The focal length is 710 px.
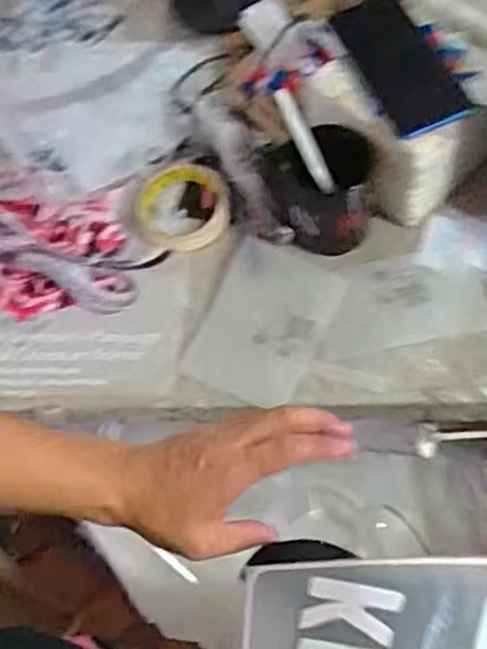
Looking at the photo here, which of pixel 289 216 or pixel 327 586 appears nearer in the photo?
pixel 327 586

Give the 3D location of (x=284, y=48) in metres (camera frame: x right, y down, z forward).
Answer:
(0.045, -0.293, 0.761)

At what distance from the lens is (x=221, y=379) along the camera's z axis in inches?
25.42

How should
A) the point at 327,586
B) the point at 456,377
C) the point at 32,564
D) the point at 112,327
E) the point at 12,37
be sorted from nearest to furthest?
the point at 327,586
the point at 456,377
the point at 112,327
the point at 12,37
the point at 32,564

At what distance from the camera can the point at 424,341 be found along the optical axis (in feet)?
2.117

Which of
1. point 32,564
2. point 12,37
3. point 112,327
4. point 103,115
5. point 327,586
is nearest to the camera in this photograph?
point 327,586

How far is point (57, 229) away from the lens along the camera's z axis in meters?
0.758

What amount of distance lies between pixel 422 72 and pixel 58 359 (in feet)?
1.407

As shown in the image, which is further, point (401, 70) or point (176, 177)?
point (176, 177)

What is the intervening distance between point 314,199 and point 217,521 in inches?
12.58

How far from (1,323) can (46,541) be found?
0.747m

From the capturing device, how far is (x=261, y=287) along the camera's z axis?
0.685m

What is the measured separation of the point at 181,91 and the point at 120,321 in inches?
11.76

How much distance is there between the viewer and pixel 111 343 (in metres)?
0.684

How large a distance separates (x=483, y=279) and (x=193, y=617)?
503 mm

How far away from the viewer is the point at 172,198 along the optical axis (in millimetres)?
760

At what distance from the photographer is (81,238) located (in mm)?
748

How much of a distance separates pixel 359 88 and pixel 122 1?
405 millimetres

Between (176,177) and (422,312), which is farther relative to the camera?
(176,177)

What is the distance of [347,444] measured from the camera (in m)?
0.466

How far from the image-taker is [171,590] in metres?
0.832

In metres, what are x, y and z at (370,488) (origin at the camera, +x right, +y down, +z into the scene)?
(0.157, 0.203, 0.866)

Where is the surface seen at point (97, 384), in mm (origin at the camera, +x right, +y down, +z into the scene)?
(-131, 55, 656)
